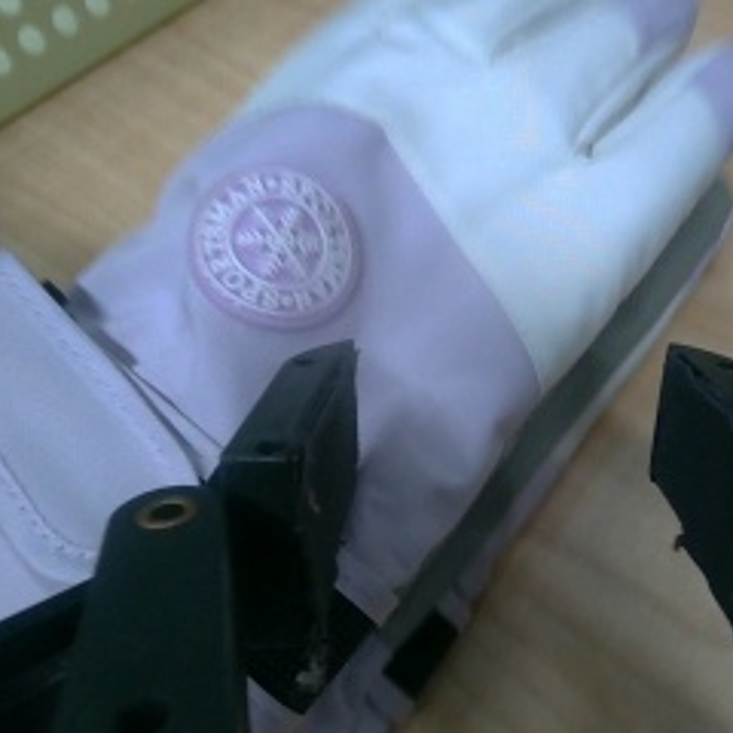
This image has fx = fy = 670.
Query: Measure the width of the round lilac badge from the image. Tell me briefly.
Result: Around 1.1 inches, I'd say.
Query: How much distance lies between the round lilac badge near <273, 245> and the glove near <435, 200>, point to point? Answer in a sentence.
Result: I'd say 1.3 inches.
